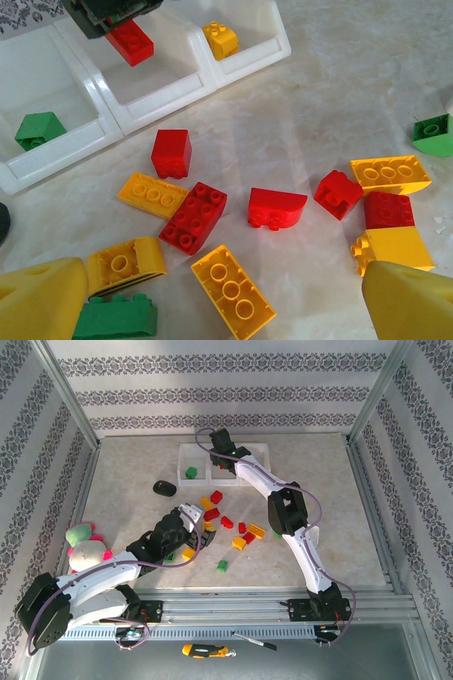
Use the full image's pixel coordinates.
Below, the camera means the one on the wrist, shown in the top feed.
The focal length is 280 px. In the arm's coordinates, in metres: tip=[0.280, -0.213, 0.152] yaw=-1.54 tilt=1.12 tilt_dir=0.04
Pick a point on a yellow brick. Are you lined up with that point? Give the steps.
Yellow brick: at (232, 290)
Where the gripper would land, going straight down: (227, 331)
Gap right in the picture: about 0.003 m
Gap up in the picture: about 0.027 m
Picture right, in the arm's axes = (cos(yaw), sin(yaw)) = (cos(-1.54), sin(-1.54)) = (0.031, -1.000)
Picture up, in the arm's axes = (-sin(yaw), cos(yaw)) = (1.000, 0.031)
Move = gap right * picture right + gap up * picture up = 0.003 * (0.031, -1.000) + 0.027 * (1.000, 0.031) = (0.027, -0.002) m
Target = tip + move = (0.280, -0.213) + (0.027, -0.002) = (0.307, -0.215) m
Distance to move = sqrt(0.027^2 + (-0.002)^2) = 0.027 m
Lined up (within 0.02 m)? 0.027 >= 0.02, so no
